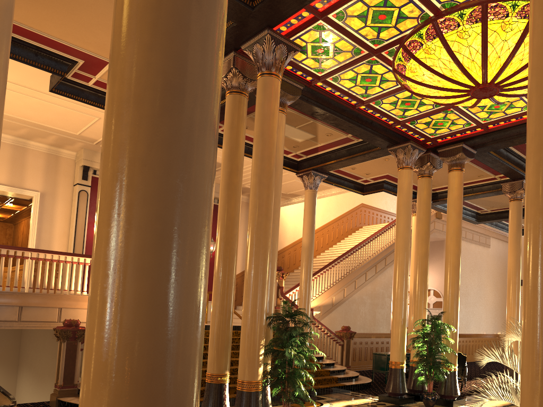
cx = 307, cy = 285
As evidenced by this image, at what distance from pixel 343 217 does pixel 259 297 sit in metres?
15.6

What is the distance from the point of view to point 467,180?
14.2 meters

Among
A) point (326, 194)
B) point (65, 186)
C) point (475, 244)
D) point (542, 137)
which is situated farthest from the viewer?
point (475, 244)

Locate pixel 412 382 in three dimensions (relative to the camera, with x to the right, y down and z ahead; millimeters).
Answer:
(2499, 2286, 10883)

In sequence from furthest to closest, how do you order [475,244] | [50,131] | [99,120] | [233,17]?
[475,244]
[50,131]
[99,120]
[233,17]

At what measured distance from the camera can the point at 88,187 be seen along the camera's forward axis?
13373 millimetres

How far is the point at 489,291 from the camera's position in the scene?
23537 mm

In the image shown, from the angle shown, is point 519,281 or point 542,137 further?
point 519,281

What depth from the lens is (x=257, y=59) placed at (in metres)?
6.80

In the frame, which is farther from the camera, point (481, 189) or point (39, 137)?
point (481, 189)

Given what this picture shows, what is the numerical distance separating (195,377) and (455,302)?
971 cm

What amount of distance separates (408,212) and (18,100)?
356 inches

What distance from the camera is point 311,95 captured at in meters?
8.75

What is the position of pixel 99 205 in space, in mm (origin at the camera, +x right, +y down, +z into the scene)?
(-617, -237, 1359)

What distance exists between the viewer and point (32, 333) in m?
16.0

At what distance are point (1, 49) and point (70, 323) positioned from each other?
529 cm

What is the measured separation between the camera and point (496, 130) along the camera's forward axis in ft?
33.4

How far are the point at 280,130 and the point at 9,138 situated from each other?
346 inches

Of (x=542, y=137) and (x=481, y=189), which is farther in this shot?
(x=481, y=189)

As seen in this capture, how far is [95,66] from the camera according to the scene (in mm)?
8348

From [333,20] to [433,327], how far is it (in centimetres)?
615

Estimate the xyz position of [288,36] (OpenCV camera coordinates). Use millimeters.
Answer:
(-356, -3848, 7112)

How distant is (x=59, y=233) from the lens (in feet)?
43.1
